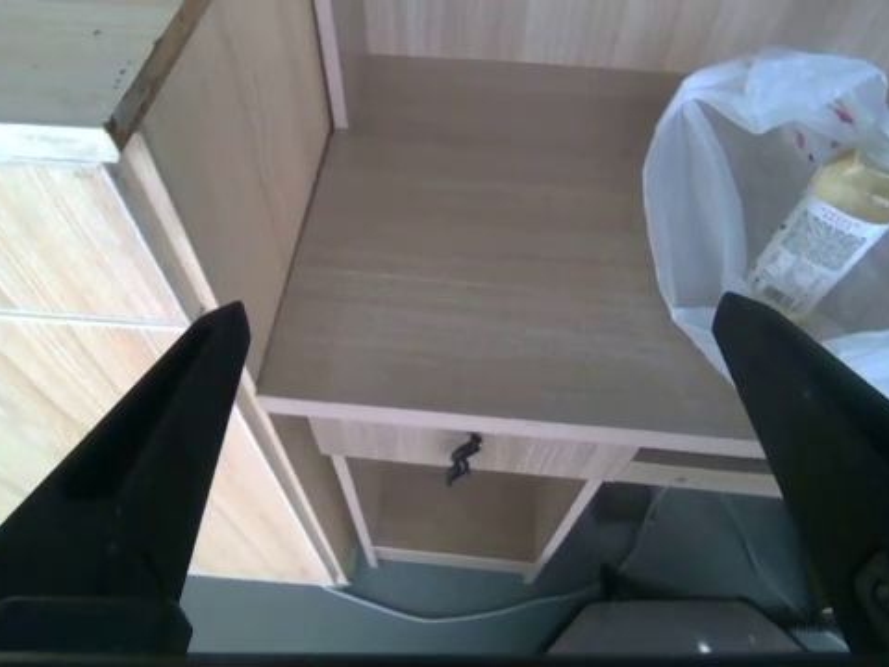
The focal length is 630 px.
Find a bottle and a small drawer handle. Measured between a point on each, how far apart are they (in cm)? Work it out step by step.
Bottle: at (863, 186), depth ≈ 40.2 cm
Small drawer handle: at (473, 445), depth ≈ 48.8 cm
Difference in the image plane ≈ 30.7 cm
Depth difference = 48.8 - 40.2 = 8.6 cm
Distance = sqrt(difference in the image plane^2 + depth difference^2) = sqrt(30.7^2 + 8.6^2) = 31.9 cm
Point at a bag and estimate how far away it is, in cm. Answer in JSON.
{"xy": [775, 108], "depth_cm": 51.0}
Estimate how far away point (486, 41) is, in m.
0.680
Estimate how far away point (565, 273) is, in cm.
53.4
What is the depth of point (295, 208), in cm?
53.8
